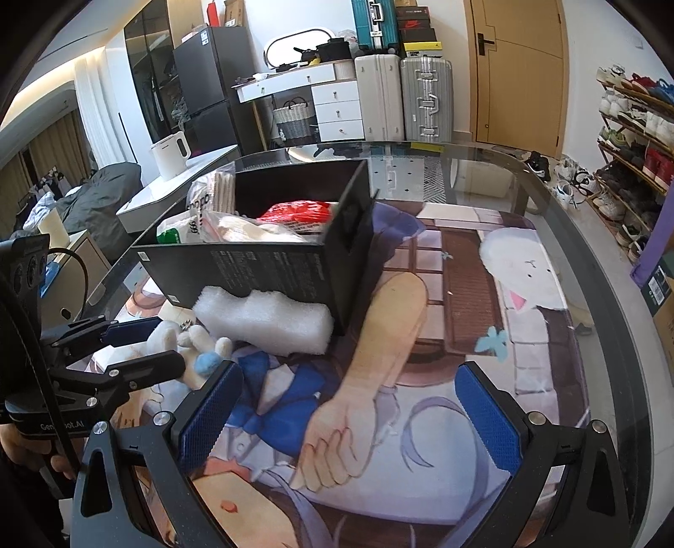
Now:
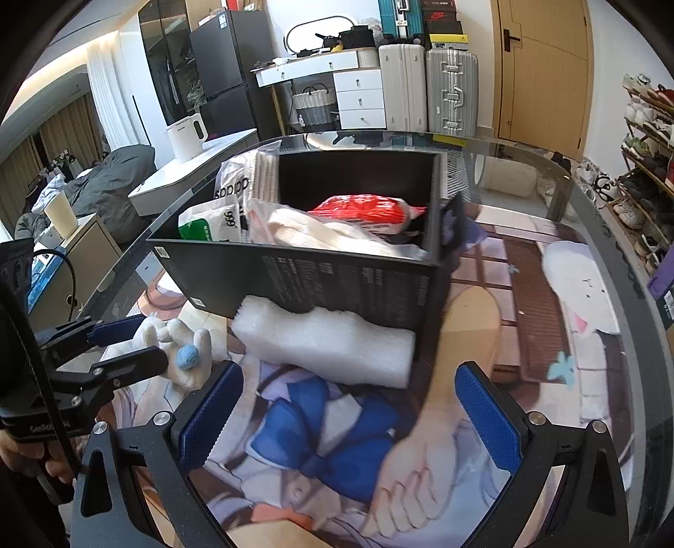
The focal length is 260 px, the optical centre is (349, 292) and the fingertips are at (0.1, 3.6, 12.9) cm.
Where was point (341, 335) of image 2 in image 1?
[268, 309]
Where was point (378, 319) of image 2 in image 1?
[297, 296]
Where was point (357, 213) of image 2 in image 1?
[292, 216]
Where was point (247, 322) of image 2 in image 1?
[203, 305]
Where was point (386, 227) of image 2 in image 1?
[317, 226]
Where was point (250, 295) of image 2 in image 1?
[208, 286]
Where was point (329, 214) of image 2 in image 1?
[271, 219]
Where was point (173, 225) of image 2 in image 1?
[152, 235]
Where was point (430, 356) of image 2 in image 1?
[356, 332]
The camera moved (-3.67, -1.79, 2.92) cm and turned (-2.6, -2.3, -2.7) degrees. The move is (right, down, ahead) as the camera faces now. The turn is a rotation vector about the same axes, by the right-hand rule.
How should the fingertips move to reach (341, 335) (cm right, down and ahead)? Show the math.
Same point in image 1: (268, 309)
Lens distortion: small
With the camera's turn undone = (268, 309) rotated by (2.6, 2.3, 2.7) degrees = (279, 294)
Disparity in x = 279 - 341 = -62 px
Pixels from centre = 279 - 349 = -70 px
Depth = (focal length * move right - pixels from centre * move ahead) / disparity = (260 * (-3.67) - (-70) * 2.92) / (-62) = (-954.2 - (-204.4)) / (-62) = -749.8 / (-62) = 12.1 cm
Right of the camera = (x - centre x) * depth / focal length = (341 - 349) * 12.1 / 260 = -0.4 cm
Down from the camera = (y - centre y) * depth / focal length = (335 - 292) * 12.1 / 260 = 2.0 cm
From the fingertips = (right, down, depth) - fingertips = (-0.4, 2.0, 12.1) - (0.1, 3.6, 12.9) = (-0.5, -1.6, -0.8) cm
Would the fingertips close on that exact spot? maybe
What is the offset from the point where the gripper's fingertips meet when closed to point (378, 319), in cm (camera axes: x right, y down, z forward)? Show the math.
Same point in image 1: (297, 296)
Lens distortion: small
With the camera's turn undone = (297, 296) rotated by (2.6, 2.3, 2.7) degrees = (308, 282)
Disparity in x = 308 - 378 = -70 px
Pixels from centre = 308 - 349 = -41 px
Depth = (focal length * move right - pixels from centre * move ahead) / disparity = (260 * (-3.67) - (-41) * 2.92) / (-70) = (-954.2 - (-119.72)) / (-70) = -834.48 / (-70) = 11.9 cm
Right of the camera = (x - centre x) * depth / focal length = (378 - 349) * 11.9 / 260 = 1.3 cm
Down from the camera = (y - centre y) * depth / focal length = (319 - 292) * 11.9 / 260 = 1.2 cm
From the fingertips = (right, down, depth) - fingertips = (1.3, 1.2, 11.9) - (0.1, 3.6, 12.9) = (1.2, -2.4, -1.0) cm
Would the fingertips close on that exact spot? no
